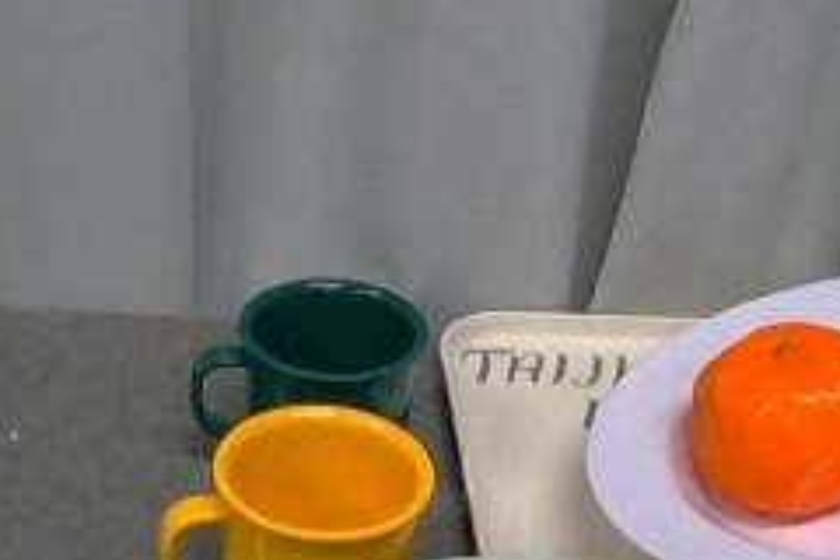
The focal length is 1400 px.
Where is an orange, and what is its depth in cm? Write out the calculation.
Pixel: (796, 425)
Edge pixels: (794, 323), (794, 516)
Size in the image = 516 - 323 = 193 px
Physical size ≈ 7.3 cm
Depth = focal length * physical size / size in the image = 1400 * 7.3 / 193 = 53.0 cm
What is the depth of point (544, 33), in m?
0.610
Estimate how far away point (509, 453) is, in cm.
61.4
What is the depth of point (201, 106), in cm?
64.3
